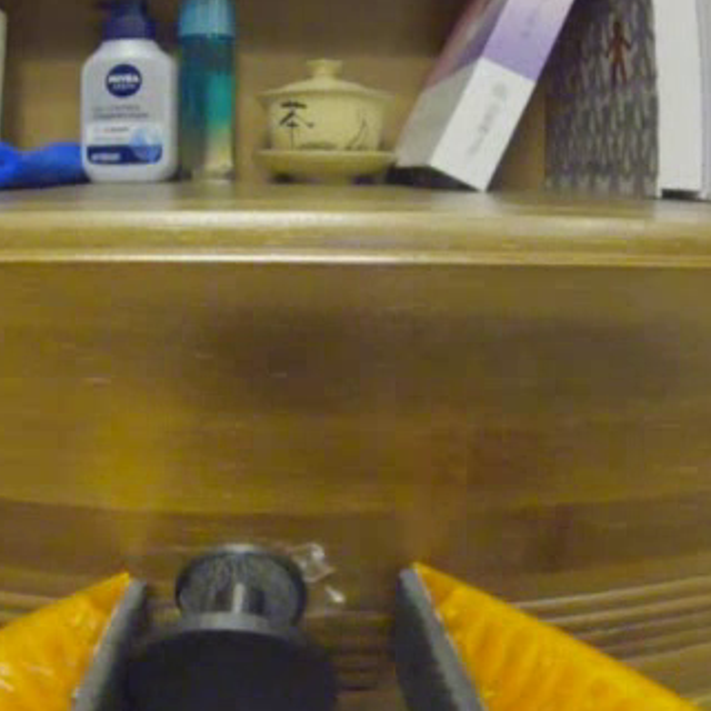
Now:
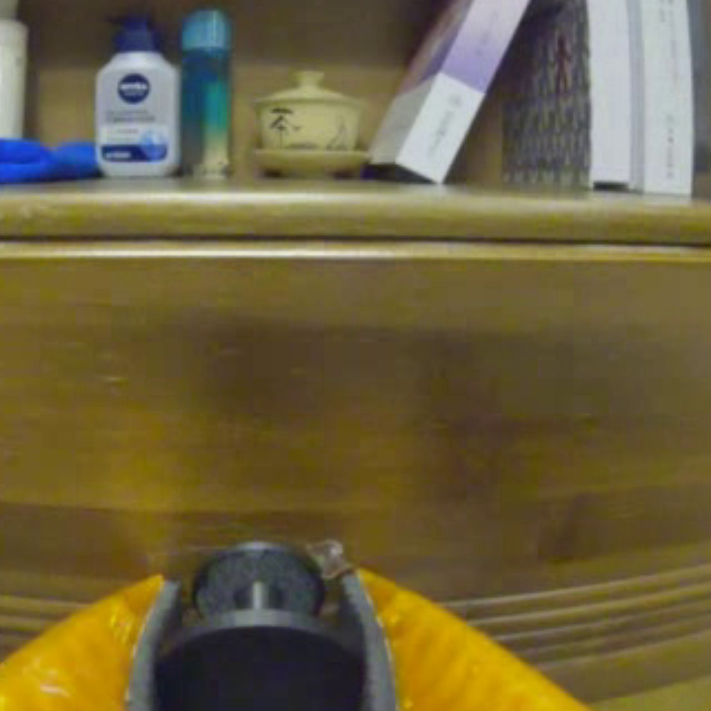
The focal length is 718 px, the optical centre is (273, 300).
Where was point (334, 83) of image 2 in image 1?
[353, 73]
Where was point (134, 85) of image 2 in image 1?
[124, 77]
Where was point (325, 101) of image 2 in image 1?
[343, 93]
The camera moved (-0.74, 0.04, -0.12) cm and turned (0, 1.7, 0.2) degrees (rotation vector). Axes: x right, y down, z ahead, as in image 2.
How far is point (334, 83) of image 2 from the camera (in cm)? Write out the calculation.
In image 1: (353, 73)
Lens distortion: too large to triangulate
Depth by eye ≈ 49.2 cm
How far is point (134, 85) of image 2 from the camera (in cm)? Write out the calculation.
In image 1: (124, 77)
Lens distortion: too large to triangulate
Depth by eye ≈ 44.5 cm
